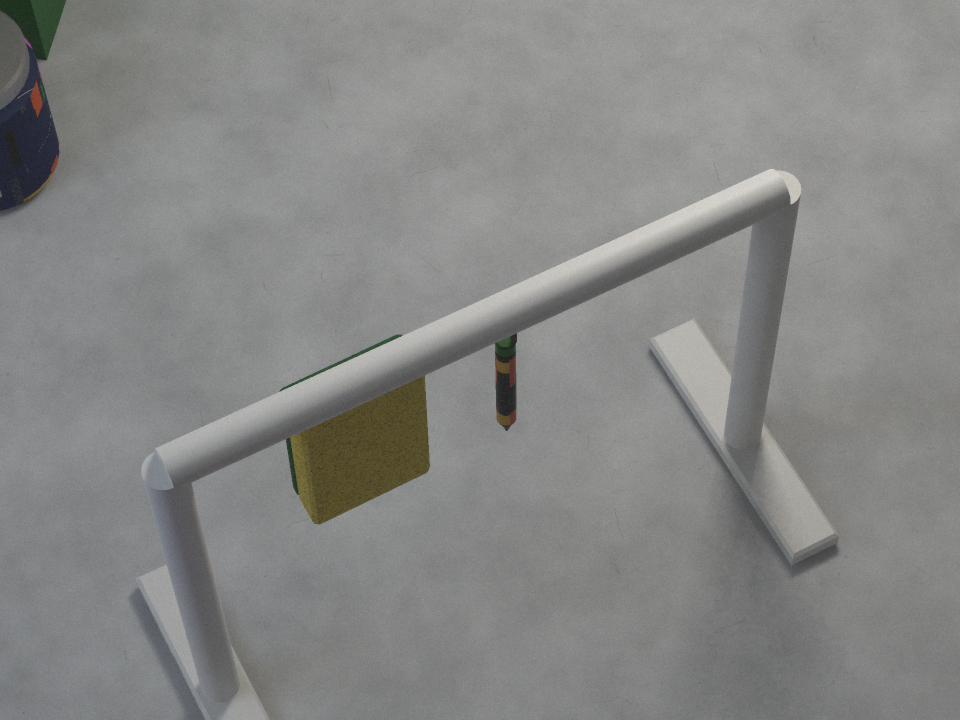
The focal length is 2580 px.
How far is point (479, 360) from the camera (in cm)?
149.9
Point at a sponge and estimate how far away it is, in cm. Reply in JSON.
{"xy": [361, 449], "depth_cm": 124.6}
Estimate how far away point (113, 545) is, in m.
1.44
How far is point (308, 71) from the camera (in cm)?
160.6
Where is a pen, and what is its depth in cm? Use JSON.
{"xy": [505, 382], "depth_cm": 126.2}
